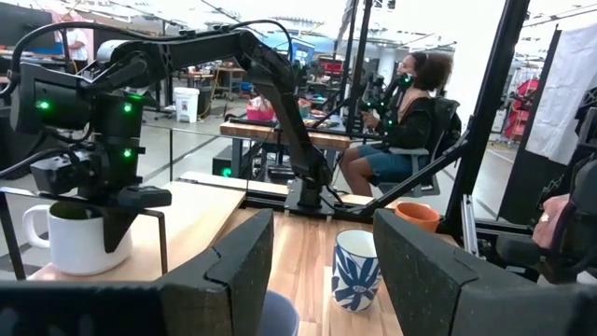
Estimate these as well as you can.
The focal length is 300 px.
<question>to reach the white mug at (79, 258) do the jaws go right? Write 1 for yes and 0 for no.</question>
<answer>0</answer>
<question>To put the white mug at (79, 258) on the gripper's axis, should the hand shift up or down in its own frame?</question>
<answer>Down.</answer>
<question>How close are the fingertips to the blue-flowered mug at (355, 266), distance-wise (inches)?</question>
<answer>Approximately 14.2 in.</answer>
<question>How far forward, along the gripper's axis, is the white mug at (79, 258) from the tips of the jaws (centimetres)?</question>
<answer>Approximately 23.6 cm.</answer>
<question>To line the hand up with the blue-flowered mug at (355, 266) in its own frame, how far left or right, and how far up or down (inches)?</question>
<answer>2.8 in to the right, 9.0 in down.</answer>
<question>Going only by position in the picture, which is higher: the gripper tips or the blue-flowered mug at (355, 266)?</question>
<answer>The gripper tips.</answer>
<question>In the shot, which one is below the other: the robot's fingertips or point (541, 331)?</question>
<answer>Point (541, 331).</answer>
